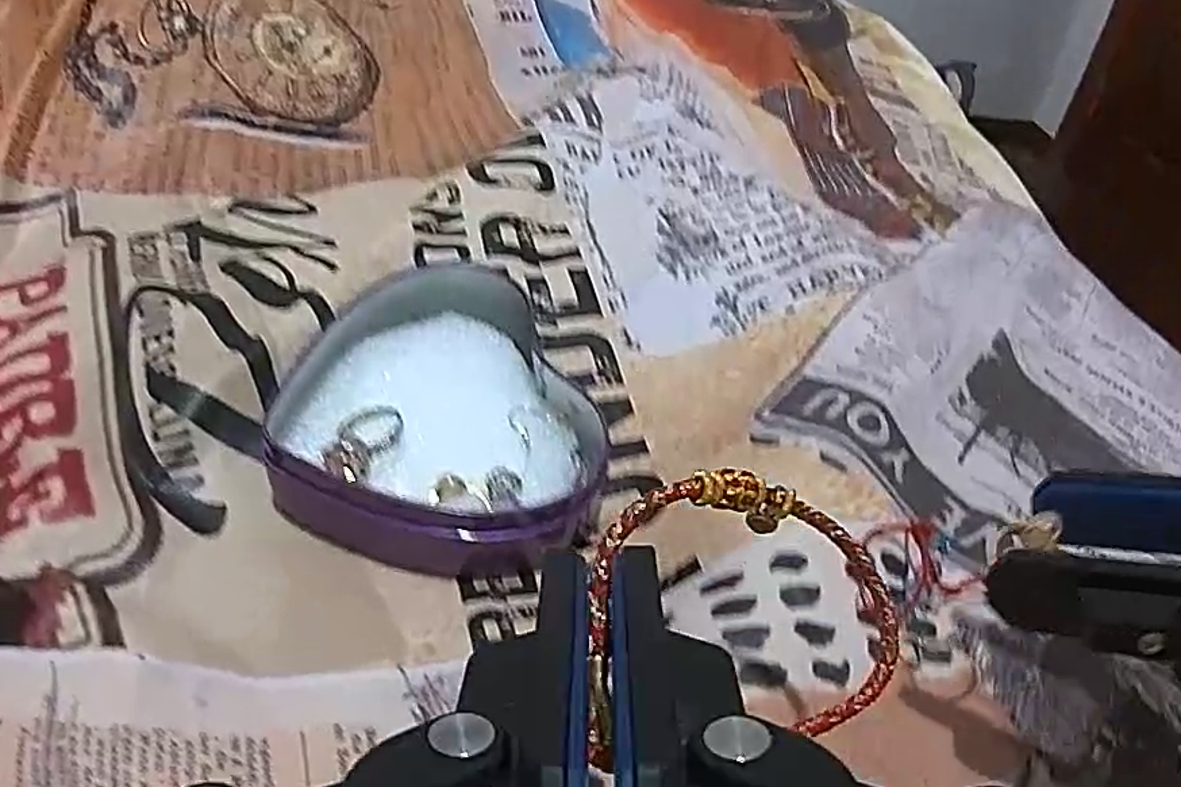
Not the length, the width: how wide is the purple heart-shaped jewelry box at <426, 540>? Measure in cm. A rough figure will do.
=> Roughly 9 cm.
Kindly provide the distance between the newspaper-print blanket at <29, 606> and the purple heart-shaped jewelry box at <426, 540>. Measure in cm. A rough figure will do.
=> Roughly 12 cm.
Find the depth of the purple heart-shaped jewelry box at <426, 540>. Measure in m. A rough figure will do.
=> Roughly 0.23 m.
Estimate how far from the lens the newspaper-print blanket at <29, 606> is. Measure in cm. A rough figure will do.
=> Roughly 18 cm.
